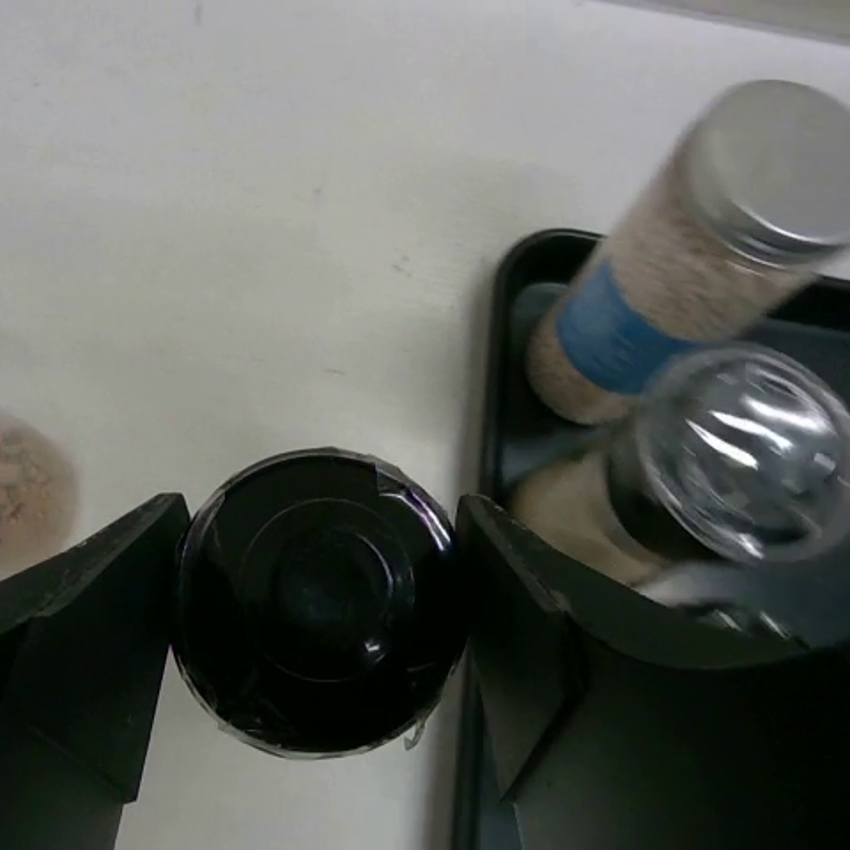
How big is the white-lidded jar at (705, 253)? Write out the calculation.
Real span ≈ 15.1 cm
Edges: (551, 408), (849, 110)
Span in the image = sqrt((849 - 551)^2 + (408 - 110)^2) = 421 px
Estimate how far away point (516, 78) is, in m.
0.39
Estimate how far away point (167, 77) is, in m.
0.37
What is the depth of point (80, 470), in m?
0.30
